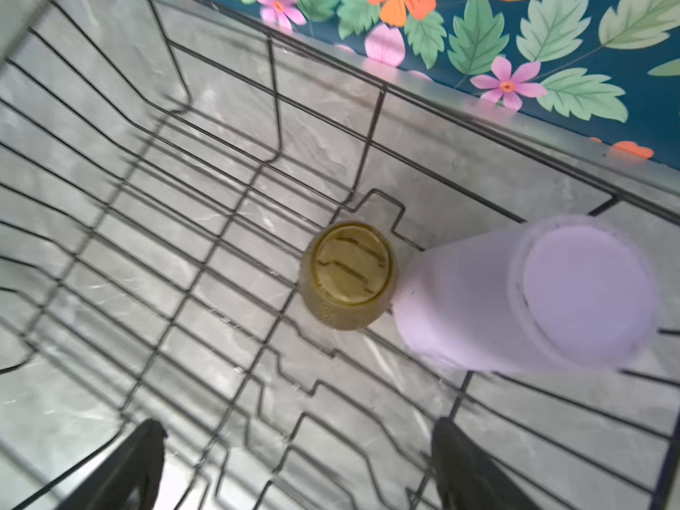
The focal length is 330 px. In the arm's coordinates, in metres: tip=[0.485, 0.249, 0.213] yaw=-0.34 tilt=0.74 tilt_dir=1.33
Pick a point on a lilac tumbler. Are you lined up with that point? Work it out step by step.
Lilac tumbler: at (537, 295)
Where the gripper would land if lowered vertically: (309, 373)
Error right in the image ≈ 0.096 m
Error up in the image ≈ 0.040 m
Image right, in the arm's axes = (cos(yaw), sin(yaw)) = (cos(-0.34), sin(-0.34)) = (0.943, -0.333)
Image up, in the arm's axes = (-sin(yaw), cos(yaw)) = (0.333, 0.943)
Move = error right * image right + error up * image up = 0.096 * (0.943, -0.333) + 0.040 * (0.333, 0.943) = (0.104, 0.006) m
Goal = tip + move = (0.485, 0.249) + (0.104, 0.006) = (0.589, 0.255) m
Distance to move = sqrt(0.104^2 + 0.006^2) = 0.104 m
Lined up (within 0.02 m)? 0.104 >= 0.02, so no
